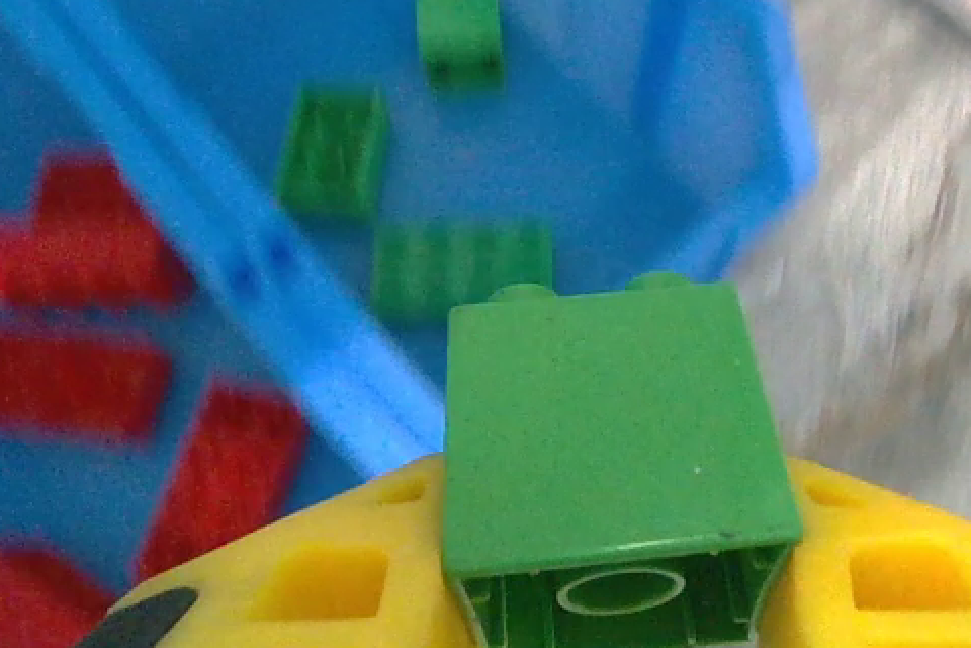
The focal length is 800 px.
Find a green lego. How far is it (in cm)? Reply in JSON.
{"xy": [622, 513], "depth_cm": 6.8}
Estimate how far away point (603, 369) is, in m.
0.078
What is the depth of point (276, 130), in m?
0.319
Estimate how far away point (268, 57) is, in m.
0.332
